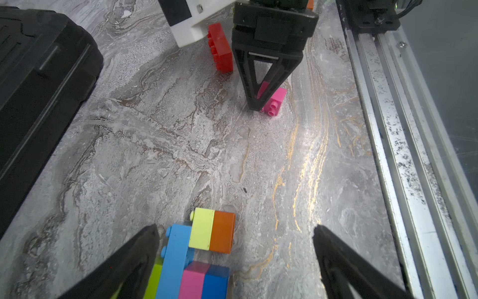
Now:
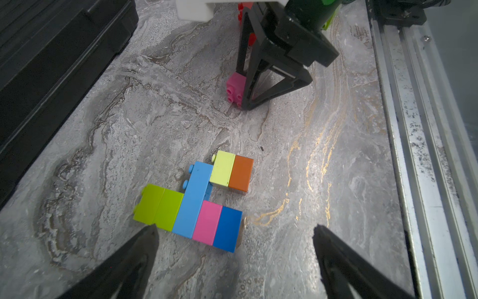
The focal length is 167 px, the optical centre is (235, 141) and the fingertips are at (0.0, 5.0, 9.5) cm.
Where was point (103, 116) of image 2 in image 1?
[73, 175]
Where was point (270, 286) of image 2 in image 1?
out of view
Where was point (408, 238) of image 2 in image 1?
[404, 272]
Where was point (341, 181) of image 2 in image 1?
[330, 216]
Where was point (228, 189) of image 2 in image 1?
[211, 251]
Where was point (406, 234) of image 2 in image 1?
[402, 268]
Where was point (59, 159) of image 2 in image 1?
[28, 233]
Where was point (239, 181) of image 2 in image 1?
[221, 242]
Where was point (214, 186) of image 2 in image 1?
[195, 249]
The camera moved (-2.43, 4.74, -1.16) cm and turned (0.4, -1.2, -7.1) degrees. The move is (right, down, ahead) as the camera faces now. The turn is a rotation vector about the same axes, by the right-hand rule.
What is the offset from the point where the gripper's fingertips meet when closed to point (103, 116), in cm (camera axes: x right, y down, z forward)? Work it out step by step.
Same point in image 1: (73, 175)
Lens distortion: small, but non-square pixels can throw off triangulation
Depth by eye ≈ 22.2 cm
Right of the camera ≈ -17.5 cm
Down from the camera ≈ -3.0 cm
Offset = (right, down, depth) − fingertips = (-17.5, -3.0, 22.2) − (0.0, 5.0, 9.5) = (-17.5, -8.0, 12.7) cm
Between the fingers? no
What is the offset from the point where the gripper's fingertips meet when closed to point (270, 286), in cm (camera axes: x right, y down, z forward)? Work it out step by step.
Same point in image 1: out of view, so can't triangulate
Depth by eye ≈ 15.9 cm
Right of the camera ≈ 3.4 cm
Down from the camera ≈ 12.9 cm
Offset = (right, down, depth) − fingertips = (3.4, 12.9, 15.9) − (0.0, 5.0, 9.5) = (3.4, 7.9, 6.4) cm
Between the fingers? no
